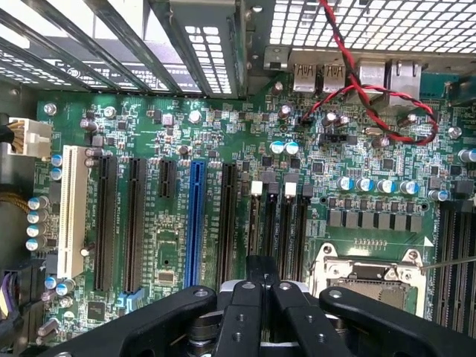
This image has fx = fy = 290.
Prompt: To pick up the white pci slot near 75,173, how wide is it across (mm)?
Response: ~15 mm

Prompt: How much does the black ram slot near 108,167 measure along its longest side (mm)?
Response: ~87 mm

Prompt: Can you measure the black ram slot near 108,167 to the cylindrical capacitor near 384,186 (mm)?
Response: ~178 mm

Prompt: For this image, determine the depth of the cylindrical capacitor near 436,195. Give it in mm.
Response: ~185 mm

